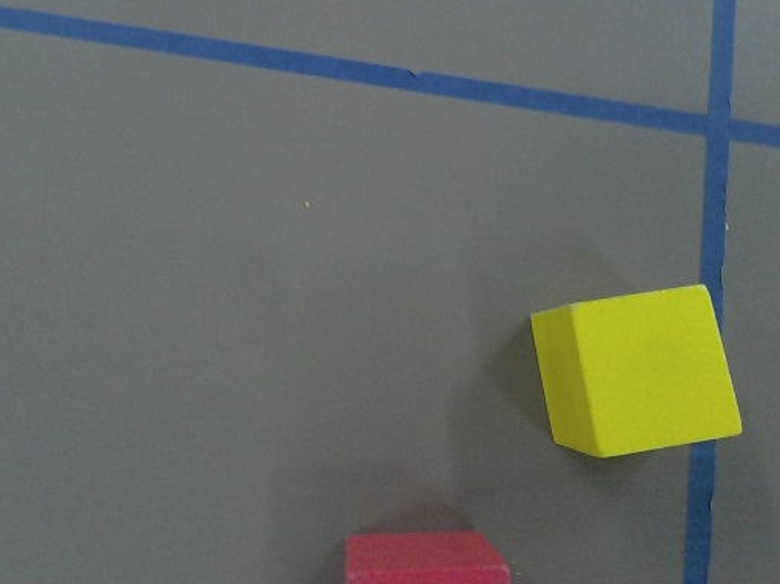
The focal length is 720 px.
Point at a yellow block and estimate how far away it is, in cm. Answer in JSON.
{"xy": [634, 367], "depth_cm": 24.5}
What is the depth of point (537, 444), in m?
0.290
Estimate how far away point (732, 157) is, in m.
0.319
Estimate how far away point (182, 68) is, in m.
0.314
